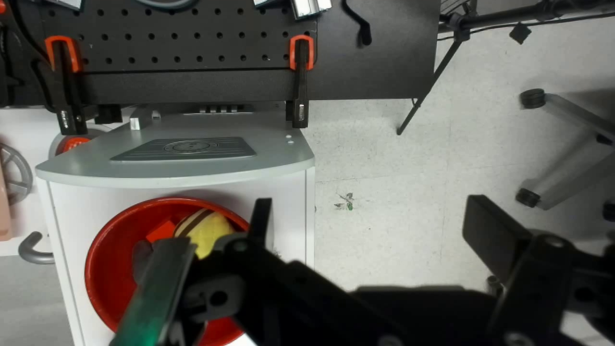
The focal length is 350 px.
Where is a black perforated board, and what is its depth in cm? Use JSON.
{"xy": [223, 35], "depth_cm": 40.8}
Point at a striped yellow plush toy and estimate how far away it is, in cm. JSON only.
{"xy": [205, 226], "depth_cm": 29.4}
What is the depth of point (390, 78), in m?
0.45
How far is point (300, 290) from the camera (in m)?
0.09
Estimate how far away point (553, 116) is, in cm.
124.2
